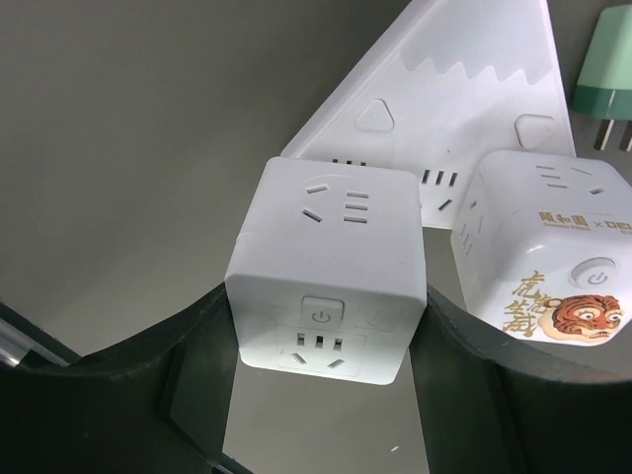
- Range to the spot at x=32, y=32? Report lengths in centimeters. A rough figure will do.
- Roughly 19 cm.
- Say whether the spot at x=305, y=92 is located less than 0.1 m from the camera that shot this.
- No.
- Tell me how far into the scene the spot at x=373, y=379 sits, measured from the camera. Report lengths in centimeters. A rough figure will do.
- Roughly 14 cm.
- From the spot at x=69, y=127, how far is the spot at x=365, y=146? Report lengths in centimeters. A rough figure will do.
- Roughly 16 cm.
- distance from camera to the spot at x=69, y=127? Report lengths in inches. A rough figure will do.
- Roughly 8 in.
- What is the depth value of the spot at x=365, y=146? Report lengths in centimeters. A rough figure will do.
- Roughly 16 cm.
